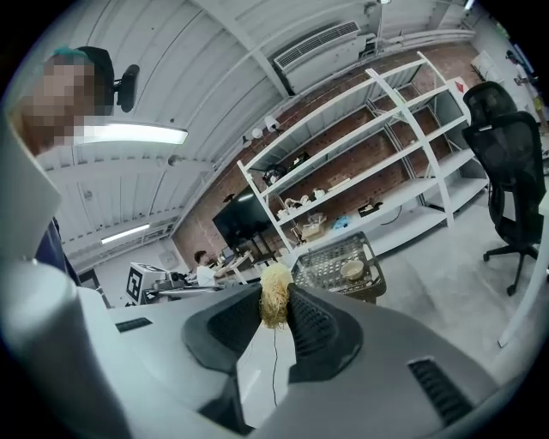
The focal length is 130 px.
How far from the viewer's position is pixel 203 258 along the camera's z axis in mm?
2039

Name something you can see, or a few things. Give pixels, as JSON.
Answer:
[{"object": "scrubber", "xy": [276, 307]}]

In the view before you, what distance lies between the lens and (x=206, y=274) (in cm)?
188.8

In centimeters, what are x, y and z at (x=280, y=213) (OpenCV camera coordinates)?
(6.1, -7.7, 162.0)

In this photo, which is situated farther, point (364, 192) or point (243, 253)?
point (243, 253)

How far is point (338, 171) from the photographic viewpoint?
1.744m

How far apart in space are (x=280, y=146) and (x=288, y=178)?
518mm

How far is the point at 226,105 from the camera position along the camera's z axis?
1.493m

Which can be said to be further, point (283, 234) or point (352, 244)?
point (283, 234)

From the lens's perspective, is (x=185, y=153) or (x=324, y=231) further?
(x=185, y=153)

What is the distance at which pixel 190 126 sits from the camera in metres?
1.462

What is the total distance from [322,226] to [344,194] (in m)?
0.703

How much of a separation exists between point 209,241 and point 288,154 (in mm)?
2838

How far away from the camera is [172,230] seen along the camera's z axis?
3.777 meters

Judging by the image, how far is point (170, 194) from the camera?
8.494ft

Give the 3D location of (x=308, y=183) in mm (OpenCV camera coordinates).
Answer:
(521, -555, 1962)

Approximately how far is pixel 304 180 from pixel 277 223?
2.848 feet

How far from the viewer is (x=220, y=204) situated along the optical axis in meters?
2.759
